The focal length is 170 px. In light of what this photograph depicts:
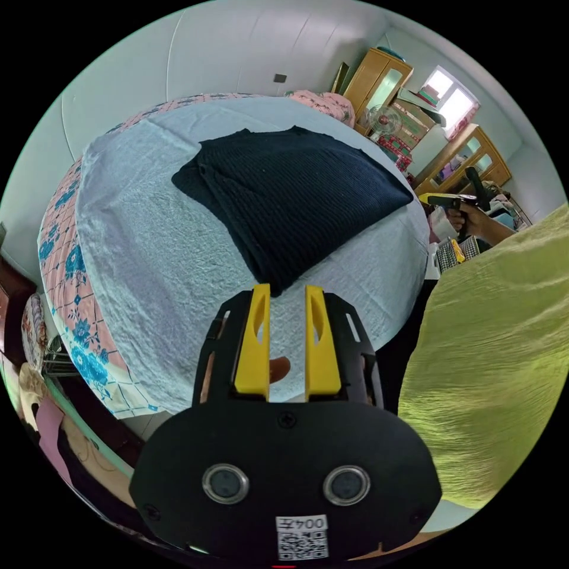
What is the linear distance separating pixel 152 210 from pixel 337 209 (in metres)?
0.295

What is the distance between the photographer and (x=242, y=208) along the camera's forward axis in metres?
0.197

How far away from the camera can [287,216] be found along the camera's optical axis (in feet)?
0.705

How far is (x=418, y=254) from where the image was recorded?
13.03 inches

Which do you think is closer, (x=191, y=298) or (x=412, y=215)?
(x=191, y=298)

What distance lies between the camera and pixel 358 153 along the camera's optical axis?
0.399 meters

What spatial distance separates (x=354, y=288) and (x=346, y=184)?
0.218m

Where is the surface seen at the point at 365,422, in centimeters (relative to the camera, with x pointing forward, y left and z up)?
(4.3, -2.7, -4.6)

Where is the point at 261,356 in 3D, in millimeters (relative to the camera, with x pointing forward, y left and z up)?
(73, 11, -30)

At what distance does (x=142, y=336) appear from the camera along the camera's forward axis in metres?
0.131

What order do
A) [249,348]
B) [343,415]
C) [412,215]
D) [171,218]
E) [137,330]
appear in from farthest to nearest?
[412,215], [171,218], [137,330], [249,348], [343,415]

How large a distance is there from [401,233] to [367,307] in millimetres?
248

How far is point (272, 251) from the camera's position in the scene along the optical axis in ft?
0.621

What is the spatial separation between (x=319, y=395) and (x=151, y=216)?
290 mm

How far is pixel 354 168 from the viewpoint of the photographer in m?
0.331

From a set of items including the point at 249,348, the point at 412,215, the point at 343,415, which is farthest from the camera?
the point at 412,215

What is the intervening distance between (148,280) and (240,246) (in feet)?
0.396

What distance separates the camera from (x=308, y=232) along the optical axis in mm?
215

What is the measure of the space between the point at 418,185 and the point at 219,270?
3573mm

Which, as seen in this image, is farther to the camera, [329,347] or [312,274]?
[312,274]

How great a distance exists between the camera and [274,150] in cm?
27.4

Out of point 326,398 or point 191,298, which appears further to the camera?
point 191,298

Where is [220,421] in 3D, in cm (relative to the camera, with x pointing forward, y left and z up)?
(4.4, 2.2, -4.5)
